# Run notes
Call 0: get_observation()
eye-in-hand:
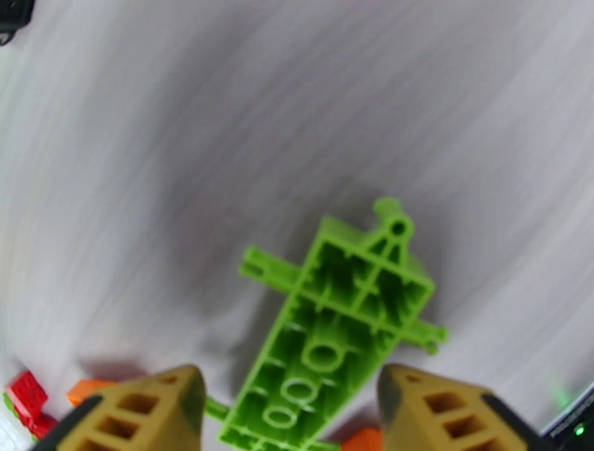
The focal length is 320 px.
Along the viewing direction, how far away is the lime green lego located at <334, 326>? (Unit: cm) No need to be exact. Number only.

8

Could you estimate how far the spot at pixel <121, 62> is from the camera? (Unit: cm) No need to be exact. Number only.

8

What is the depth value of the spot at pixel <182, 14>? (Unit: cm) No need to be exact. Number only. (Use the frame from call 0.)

8

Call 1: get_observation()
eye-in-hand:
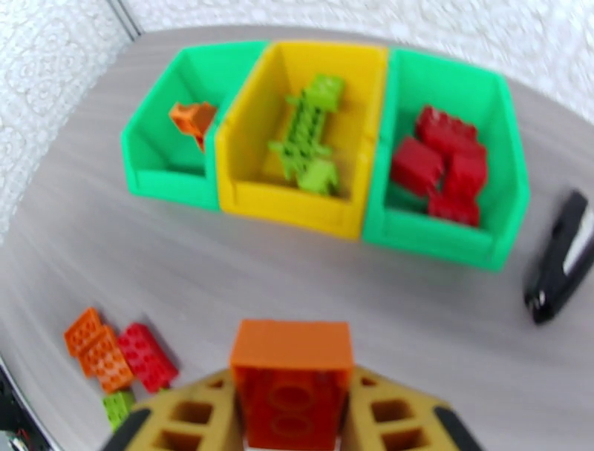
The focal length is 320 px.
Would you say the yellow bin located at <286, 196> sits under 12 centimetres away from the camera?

No

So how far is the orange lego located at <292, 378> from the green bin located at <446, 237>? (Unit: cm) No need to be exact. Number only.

18

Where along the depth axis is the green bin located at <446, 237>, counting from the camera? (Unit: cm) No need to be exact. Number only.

21

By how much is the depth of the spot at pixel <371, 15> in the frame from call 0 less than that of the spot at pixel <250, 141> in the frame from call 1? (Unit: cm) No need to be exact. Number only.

20

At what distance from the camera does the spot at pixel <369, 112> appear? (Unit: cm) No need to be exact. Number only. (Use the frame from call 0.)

8

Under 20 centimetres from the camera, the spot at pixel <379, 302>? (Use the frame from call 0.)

Yes

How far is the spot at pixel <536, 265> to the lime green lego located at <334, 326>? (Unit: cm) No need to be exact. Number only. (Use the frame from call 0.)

8

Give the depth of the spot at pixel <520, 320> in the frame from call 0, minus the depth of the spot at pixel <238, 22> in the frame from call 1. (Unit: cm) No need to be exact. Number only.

-38

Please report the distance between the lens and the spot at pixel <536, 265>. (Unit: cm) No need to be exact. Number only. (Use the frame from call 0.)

8

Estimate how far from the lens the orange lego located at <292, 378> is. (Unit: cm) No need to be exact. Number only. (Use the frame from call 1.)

7

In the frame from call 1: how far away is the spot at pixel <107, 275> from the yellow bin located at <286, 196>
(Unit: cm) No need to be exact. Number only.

23

